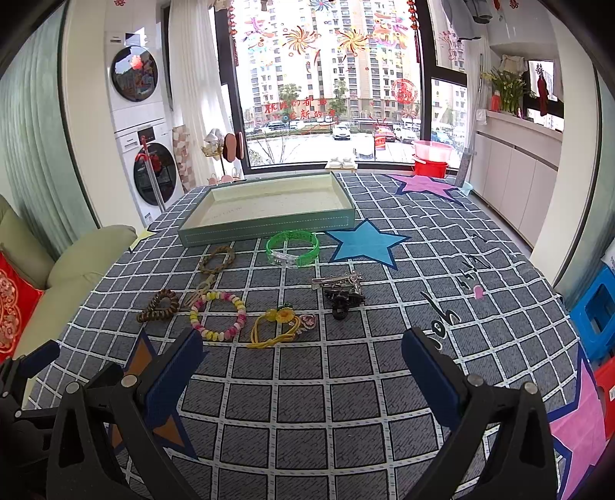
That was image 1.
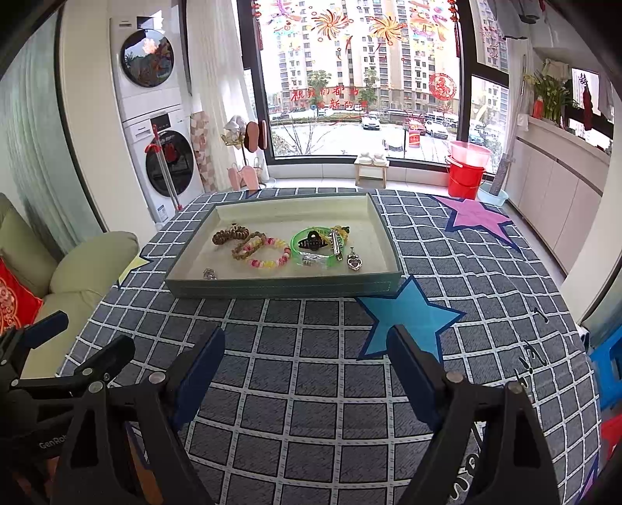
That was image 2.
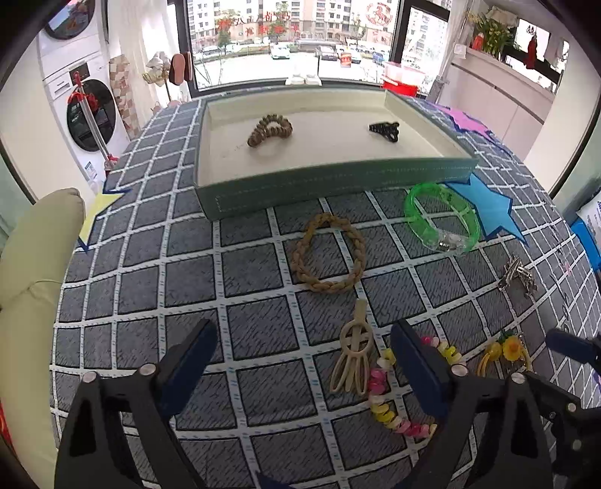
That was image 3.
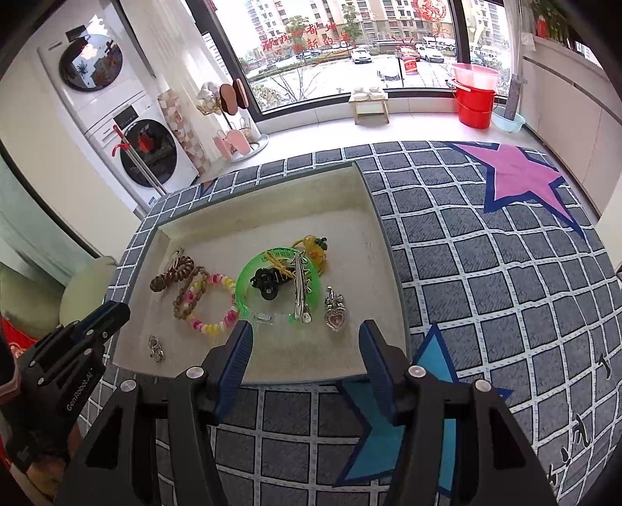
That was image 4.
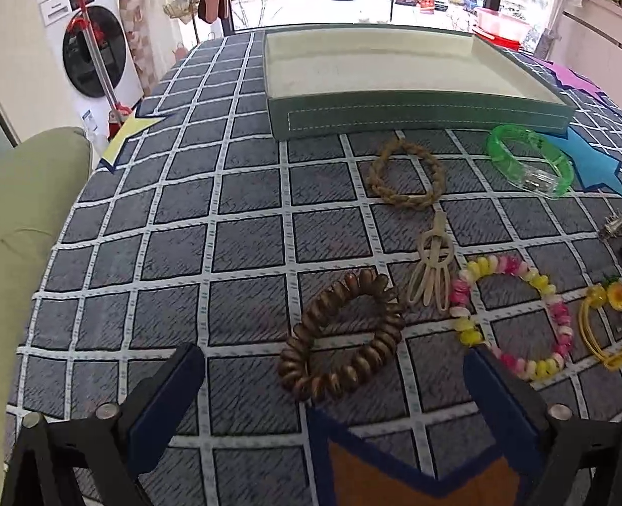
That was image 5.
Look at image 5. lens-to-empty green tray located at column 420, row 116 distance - 20.4 cm.
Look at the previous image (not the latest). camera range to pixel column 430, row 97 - 126.0 cm.
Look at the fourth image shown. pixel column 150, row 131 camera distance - 116.9 cm.
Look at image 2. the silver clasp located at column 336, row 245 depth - 31.0 cm.
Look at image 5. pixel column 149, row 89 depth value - 152.1 cm.
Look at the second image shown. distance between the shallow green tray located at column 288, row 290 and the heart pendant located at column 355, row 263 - 9.7 cm.
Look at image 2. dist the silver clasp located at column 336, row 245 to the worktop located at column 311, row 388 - 18.4 cm.
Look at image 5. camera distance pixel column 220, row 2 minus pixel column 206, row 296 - 108.7 cm.
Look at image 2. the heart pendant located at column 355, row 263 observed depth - 30.4 cm.
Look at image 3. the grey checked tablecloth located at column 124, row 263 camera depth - 14.4 cm.
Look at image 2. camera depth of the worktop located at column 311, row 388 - 19.1 cm.
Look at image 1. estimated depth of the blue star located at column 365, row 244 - 32.9 cm.
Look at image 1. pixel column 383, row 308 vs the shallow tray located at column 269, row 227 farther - The shallow tray located at column 269, row 227.
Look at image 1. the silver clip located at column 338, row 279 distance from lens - 26.6 cm.
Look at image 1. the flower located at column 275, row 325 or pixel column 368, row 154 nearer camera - The flower located at column 275, row 325.
